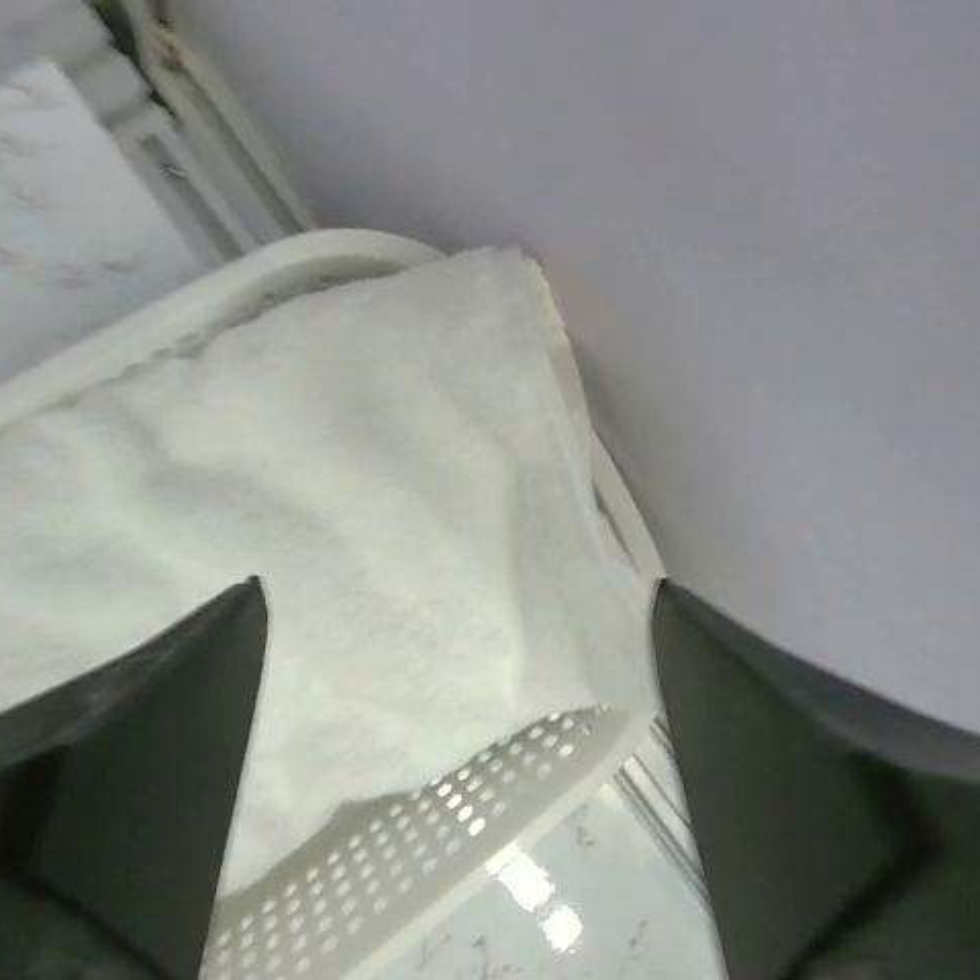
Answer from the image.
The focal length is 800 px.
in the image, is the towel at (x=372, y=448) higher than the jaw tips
yes
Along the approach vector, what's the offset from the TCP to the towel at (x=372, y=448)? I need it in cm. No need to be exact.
about 12 centimetres
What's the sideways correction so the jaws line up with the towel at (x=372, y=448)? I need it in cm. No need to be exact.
3 centimetres left
